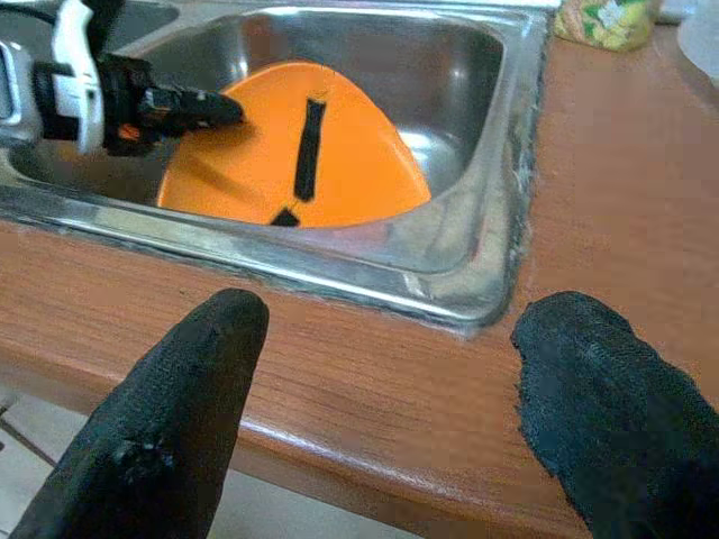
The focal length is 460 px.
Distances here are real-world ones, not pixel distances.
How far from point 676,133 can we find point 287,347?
0.26 meters

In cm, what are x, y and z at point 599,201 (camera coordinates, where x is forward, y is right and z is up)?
(22.0, 11.8, 3.1)

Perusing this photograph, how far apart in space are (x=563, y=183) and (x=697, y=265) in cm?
7.1

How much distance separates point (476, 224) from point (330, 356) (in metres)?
0.09

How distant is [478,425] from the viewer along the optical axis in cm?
14.1

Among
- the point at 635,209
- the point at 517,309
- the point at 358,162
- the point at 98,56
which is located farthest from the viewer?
the point at 358,162

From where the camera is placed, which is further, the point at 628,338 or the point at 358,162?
the point at 358,162

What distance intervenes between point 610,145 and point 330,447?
232 mm

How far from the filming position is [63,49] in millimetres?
277

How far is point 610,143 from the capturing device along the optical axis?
0.860 ft

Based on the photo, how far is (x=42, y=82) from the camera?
26.1 cm

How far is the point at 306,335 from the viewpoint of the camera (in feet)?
0.55

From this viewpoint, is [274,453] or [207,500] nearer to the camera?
[207,500]

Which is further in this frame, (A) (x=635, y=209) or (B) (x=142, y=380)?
(A) (x=635, y=209)

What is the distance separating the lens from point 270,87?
384 mm

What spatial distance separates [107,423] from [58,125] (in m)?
0.28

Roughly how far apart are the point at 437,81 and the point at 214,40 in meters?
0.25

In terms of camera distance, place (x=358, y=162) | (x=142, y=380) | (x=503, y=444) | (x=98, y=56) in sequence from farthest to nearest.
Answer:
1. (x=358, y=162)
2. (x=98, y=56)
3. (x=503, y=444)
4. (x=142, y=380)

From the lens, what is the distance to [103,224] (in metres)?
0.22

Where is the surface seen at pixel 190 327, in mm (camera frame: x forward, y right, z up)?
(81, -30, -11)

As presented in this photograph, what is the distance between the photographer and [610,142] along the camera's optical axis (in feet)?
0.86

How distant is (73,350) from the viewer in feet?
0.56

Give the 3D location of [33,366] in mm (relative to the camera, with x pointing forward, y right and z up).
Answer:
(170, -121, -38)
